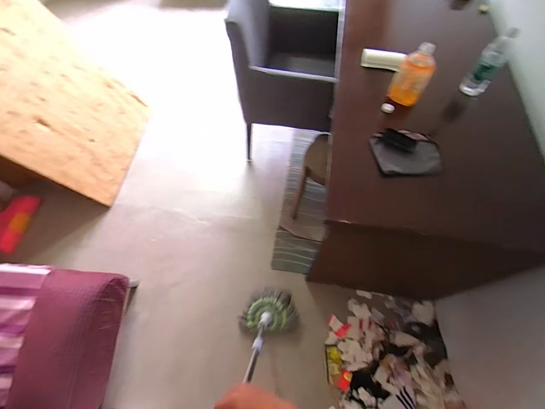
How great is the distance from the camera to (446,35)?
1478mm

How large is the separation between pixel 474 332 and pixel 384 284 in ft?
1.492

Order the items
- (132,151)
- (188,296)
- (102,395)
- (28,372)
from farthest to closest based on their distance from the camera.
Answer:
(132,151) → (188,296) → (102,395) → (28,372)

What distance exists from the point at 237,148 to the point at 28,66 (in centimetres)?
116.9

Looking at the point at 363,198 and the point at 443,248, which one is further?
the point at 363,198

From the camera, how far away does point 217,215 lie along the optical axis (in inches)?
66.04

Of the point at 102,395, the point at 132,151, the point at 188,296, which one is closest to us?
the point at 102,395

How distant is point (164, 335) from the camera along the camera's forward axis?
139.8 centimetres

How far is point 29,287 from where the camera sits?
1.111 m

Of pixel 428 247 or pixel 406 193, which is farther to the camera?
pixel 406 193

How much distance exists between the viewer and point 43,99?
1434 mm

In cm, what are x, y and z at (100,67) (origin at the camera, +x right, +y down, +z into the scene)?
(-104.8, -83.6, 170.7)

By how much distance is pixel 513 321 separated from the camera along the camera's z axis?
32.44 inches

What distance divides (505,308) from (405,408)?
2.133 feet

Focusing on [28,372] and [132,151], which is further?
[132,151]

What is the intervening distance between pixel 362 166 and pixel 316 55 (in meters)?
0.637

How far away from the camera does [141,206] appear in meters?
1.663

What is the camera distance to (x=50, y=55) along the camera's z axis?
4.975 feet

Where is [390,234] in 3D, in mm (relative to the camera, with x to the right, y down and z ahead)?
(586, 149, 1393)

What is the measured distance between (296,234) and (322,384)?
0.717 m

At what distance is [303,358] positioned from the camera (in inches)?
51.66

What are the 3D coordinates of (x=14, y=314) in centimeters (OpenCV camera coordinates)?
(-98.1, 42.0, 106.5)

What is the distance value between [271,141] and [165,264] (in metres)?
1.045
